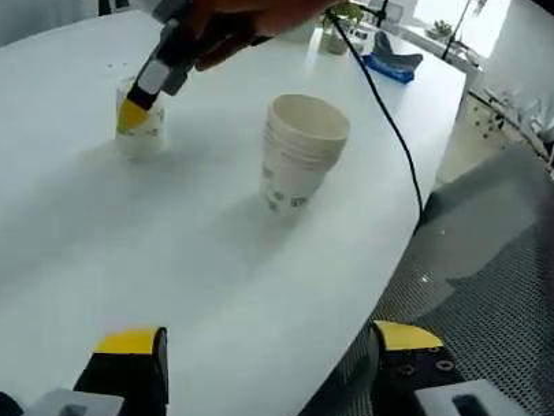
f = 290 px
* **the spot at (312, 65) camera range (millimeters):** 668
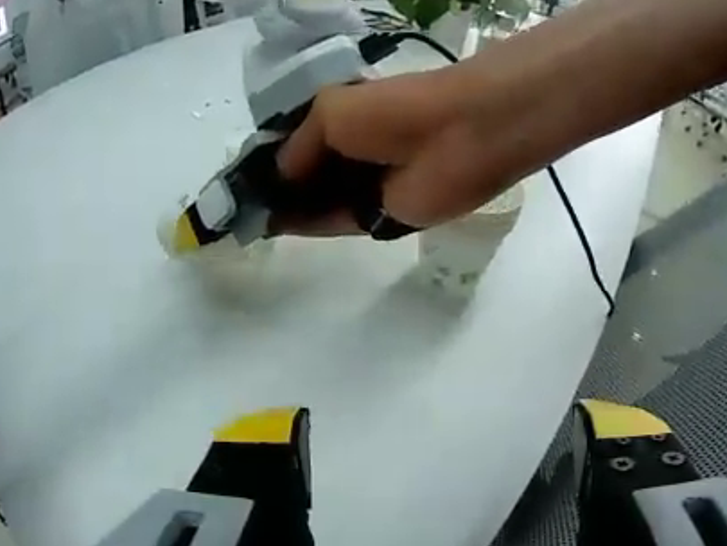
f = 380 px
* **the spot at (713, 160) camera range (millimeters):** 2255
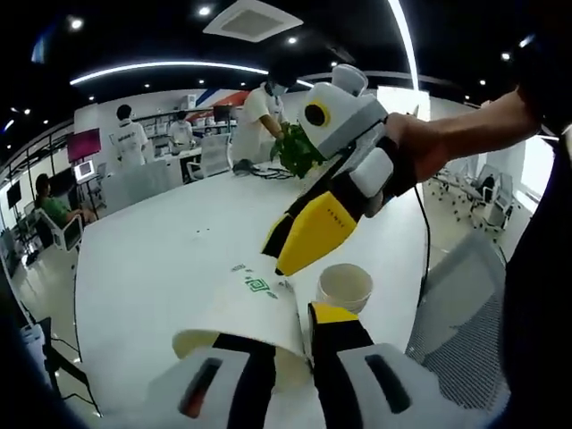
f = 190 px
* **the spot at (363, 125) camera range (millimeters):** 142
